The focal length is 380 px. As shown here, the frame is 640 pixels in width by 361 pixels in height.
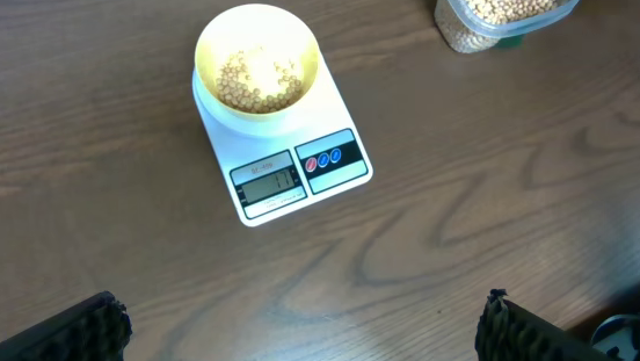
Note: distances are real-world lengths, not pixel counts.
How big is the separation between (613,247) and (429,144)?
0.245 meters

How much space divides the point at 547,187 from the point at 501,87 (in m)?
0.136

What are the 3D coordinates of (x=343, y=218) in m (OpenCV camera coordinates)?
(0.025, 0.042, 0.410)

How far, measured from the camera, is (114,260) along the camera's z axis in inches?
14.38

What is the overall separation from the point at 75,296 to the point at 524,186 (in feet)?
1.636

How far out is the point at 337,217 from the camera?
40.9 cm

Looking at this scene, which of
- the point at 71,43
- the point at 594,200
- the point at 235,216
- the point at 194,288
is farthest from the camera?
the point at 594,200

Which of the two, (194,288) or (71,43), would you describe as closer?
(194,288)

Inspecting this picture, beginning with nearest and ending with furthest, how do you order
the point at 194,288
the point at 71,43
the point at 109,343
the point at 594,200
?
1. the point at 109,343
2. the point at 194,288
3. the point at 71,43
4. the point at 594,200

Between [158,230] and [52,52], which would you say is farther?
[52,52]

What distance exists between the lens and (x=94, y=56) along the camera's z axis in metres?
0.421

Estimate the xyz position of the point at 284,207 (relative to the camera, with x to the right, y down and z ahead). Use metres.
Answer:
(-0.037, 0.028, 0.390)

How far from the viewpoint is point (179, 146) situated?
0.406m

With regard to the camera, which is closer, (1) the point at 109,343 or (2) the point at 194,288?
(1) the point at 109,343

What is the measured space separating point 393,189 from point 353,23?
0.219 m

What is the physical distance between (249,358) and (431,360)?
18.4 cm

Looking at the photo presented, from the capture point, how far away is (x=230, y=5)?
0.464 m

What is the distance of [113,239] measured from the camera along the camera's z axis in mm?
370

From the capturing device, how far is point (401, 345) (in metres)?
0.382

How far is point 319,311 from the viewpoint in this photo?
1.246 feet

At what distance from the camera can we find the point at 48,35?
0.421m

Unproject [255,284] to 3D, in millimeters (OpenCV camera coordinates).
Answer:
(-66, 106, 378)

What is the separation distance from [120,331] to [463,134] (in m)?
0.439
